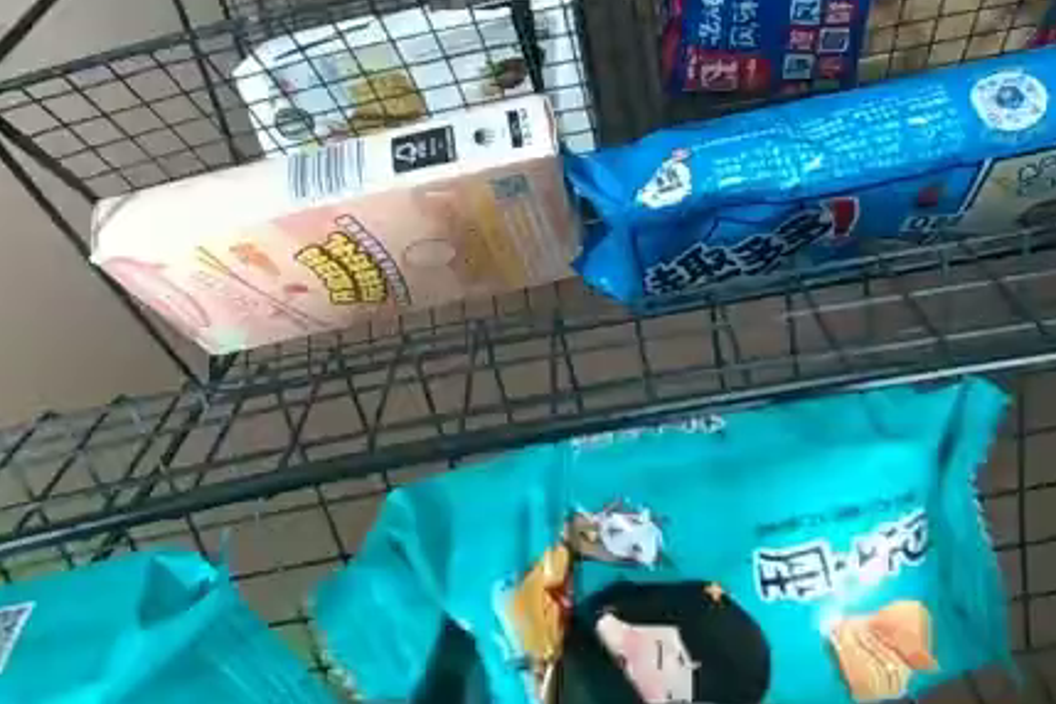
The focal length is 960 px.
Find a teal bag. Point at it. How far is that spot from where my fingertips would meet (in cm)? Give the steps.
Where the fingertips would meet: pixel (534, 653), depth ≈ 15.6 cm
Teal bag: pixel (776, 555), depth ≈ 13.6 cm
Ahead = object depth - fingertip depth = 13.6 - 15.6 = -2.0 cm
Right of the fingertips ≈ 3.6 cm
Down from the fingertips ≈ -2.1 cm
Straight-line distance = √(ahead² + right² + down²) = √((-2.0)² + 3.6² + (-2.1)²) = 4.6 cm
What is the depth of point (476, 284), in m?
0.349
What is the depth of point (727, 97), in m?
0.450
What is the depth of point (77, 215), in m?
0.513
